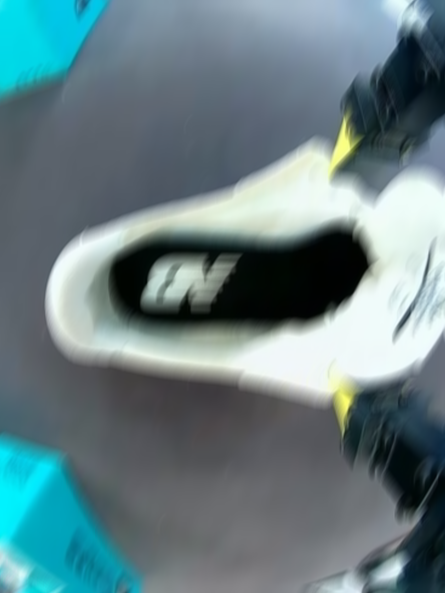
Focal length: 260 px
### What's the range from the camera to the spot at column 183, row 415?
20.2 cm

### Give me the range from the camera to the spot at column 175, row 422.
20.1 cm

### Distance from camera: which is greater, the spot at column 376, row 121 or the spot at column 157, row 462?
the spot at column 157, row 462

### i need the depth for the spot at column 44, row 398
18.4 cm

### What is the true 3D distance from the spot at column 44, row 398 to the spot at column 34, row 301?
9.1 cm

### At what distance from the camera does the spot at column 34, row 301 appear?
17.9 cm

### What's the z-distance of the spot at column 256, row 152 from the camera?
19.7 cm

